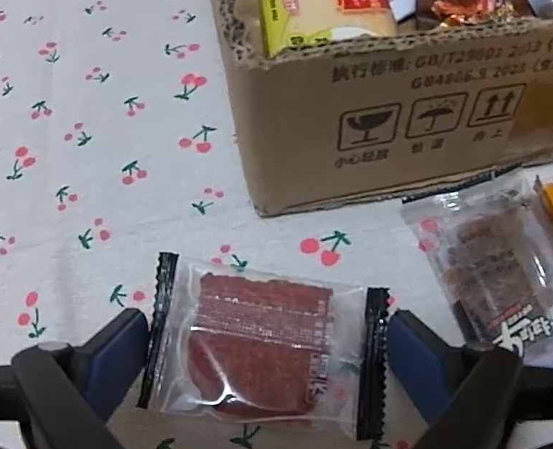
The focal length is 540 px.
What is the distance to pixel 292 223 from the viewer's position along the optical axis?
0.657 feet

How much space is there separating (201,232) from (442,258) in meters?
0.089

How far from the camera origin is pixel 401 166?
0.190m

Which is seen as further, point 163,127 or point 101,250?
point 163,127

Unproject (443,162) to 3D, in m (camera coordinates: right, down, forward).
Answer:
(0.063, -0.023, 0.194)

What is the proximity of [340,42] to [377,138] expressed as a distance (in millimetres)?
43

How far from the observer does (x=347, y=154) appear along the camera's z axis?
0.177 metres

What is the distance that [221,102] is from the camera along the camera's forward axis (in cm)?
23.6

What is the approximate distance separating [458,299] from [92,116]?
17.4 centimetres

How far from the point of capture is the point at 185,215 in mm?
203

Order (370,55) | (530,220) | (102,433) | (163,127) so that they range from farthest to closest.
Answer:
(163,127) > (530,220) > (370,55) > (102,433)

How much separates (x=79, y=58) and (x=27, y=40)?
0.044 m

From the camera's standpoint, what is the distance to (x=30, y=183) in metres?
0.212

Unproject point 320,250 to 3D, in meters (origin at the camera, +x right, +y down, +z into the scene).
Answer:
(0.016, 0.009, 0.194)

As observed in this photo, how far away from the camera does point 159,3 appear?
0.918 ft

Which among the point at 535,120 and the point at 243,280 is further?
the point at 535,120

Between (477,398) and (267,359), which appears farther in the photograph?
(267,359)

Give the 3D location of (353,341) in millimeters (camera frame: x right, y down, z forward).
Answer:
(21, 33, 146)

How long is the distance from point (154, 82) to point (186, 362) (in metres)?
0.149

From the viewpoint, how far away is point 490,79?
0.159 metres

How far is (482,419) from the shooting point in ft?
0.240

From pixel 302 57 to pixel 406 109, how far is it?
0.043 m

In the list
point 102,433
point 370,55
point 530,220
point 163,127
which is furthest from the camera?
point 163,127
